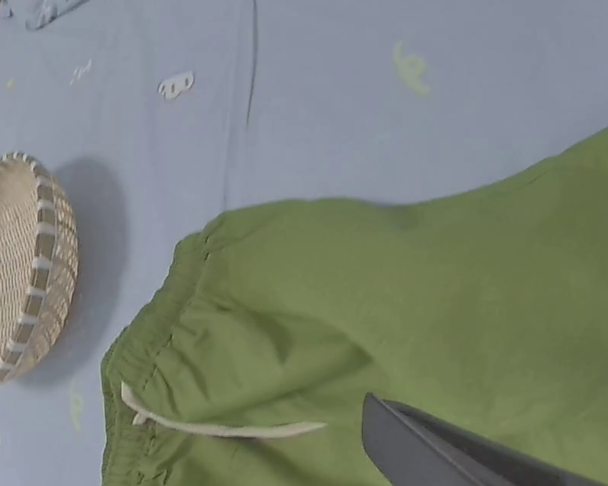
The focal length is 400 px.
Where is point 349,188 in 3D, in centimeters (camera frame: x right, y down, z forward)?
(3.3, -3.9, 28.9)

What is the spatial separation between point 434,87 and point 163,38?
0.324m

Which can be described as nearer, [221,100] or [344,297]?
[344,297]

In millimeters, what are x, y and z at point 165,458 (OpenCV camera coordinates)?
(-85, 150, 241)

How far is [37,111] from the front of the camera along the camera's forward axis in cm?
51.5

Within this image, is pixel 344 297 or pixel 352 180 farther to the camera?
pixel 352 180

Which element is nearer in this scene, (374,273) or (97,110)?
(374,273)

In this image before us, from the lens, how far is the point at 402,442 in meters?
0.084

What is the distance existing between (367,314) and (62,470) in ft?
1.124

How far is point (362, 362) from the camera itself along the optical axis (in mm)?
235

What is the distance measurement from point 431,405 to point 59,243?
0.321 m

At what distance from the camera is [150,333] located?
0.801 ft

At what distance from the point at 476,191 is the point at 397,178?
5.5cm

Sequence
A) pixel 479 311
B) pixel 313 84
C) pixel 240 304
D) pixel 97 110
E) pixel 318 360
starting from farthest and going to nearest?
pixel 97 110 > pixel 313 84 > pixel 240 304 > pixel 318 360 > pixel 479 311

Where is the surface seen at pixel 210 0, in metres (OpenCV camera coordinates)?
(-0.094, -0.283, 0.404)

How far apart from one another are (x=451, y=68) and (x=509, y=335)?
0.627 ft

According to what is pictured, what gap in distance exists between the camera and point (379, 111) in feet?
0.967

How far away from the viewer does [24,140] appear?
50.9 centimetres

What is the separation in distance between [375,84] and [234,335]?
0.212 m

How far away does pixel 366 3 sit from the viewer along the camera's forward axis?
1.053ft

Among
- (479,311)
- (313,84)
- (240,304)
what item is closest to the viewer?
(479,311)

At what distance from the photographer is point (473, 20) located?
0.281 metres

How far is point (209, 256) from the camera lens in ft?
0.938
